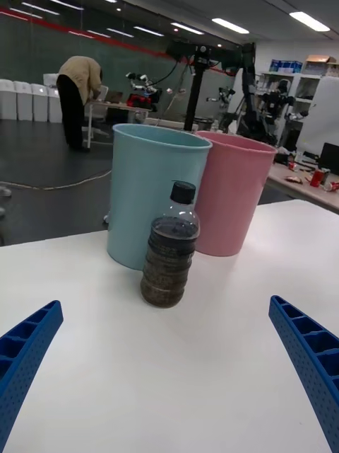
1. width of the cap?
1.1 inches
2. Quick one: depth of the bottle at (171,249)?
14.5 inches
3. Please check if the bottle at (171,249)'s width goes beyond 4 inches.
no
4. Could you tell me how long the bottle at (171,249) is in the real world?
7.3 inches
